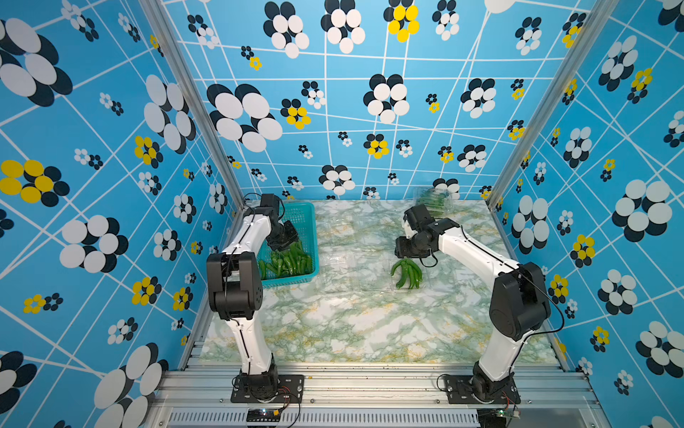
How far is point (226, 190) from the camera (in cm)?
114.6
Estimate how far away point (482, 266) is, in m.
0.539
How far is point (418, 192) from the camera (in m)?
1.193
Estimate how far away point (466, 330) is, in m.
0.865
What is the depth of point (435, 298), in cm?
92.9
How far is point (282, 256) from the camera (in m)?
0.969
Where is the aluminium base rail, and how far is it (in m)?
(338, 393), 0.745 m
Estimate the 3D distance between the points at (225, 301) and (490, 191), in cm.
118.3
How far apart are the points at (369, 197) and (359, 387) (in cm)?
78.6
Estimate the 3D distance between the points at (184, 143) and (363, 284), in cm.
77.8
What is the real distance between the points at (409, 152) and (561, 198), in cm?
54.4
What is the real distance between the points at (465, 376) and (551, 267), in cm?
48.1
